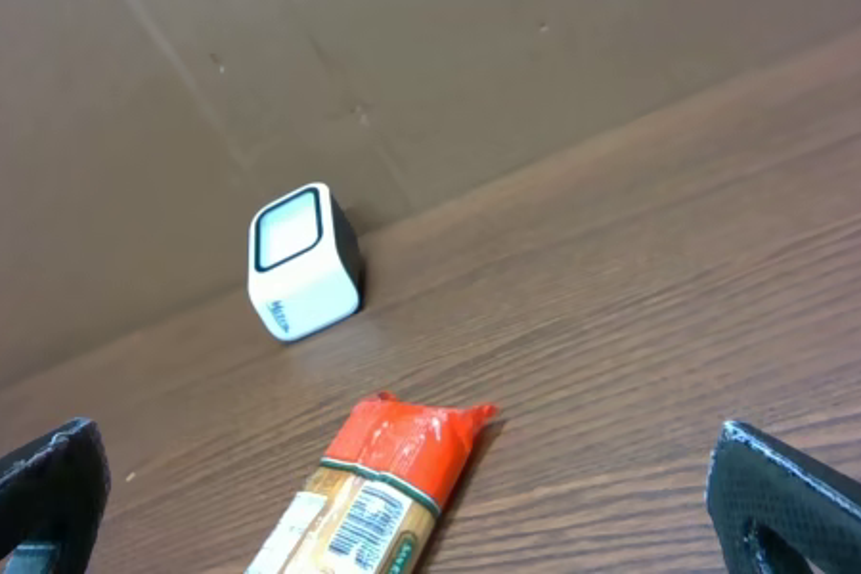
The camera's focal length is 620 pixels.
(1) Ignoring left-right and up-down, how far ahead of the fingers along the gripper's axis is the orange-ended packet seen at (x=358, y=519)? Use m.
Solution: 0.139
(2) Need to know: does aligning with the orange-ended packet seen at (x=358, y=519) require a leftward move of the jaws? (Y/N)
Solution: Y
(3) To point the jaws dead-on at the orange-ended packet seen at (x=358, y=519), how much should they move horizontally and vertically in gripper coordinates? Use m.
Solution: left 0.023, down 0.179
